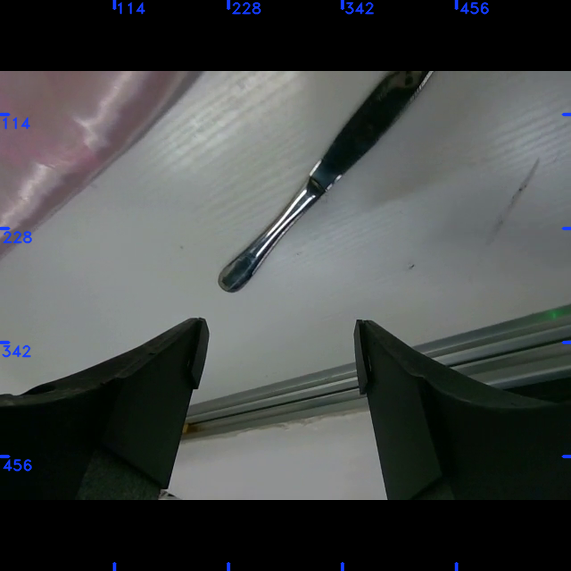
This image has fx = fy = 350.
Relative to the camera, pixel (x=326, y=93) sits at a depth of 154 millimetres.
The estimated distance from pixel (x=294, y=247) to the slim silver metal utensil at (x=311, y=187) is 40 millimetres.
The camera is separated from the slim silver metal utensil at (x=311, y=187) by 181 millimetres.
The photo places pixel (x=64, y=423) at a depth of 63 millimetres.
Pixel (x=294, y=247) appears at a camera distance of 208 millimetres.
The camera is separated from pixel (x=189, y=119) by 175 millimetres.
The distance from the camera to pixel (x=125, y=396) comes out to 84 millimetres.
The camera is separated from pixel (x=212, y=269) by 232 millimetres.
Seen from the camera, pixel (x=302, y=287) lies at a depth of 225 millimetres.
